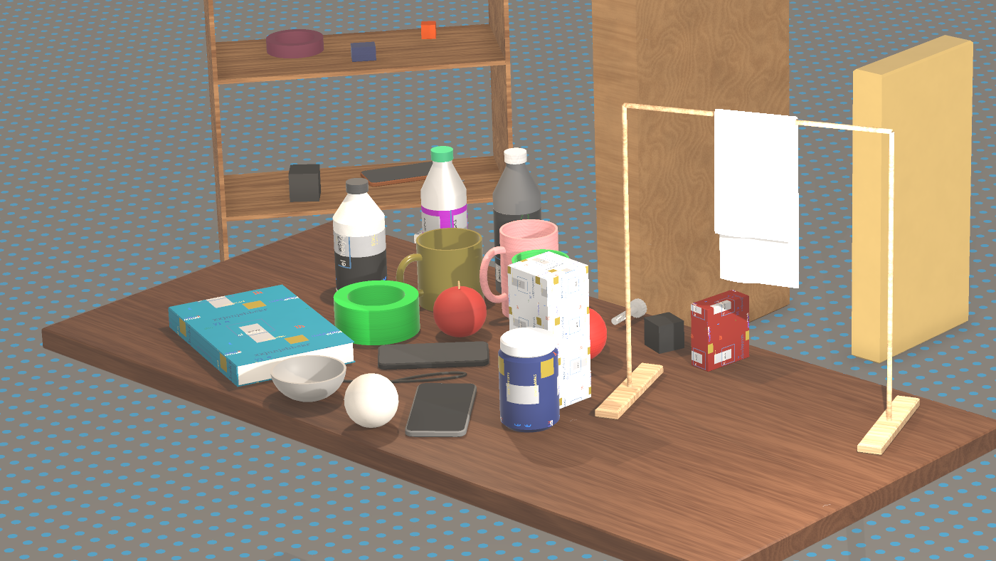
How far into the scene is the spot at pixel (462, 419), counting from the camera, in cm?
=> 429 cm.
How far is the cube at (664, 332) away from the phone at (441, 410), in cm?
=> 34 cm.
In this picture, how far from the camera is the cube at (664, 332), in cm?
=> 448 cm.
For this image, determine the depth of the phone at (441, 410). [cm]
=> 432 cm.
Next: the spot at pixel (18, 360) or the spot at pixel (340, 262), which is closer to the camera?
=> The spot at pixel (340, 262).
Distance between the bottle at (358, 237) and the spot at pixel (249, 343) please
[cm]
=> 25 cm.
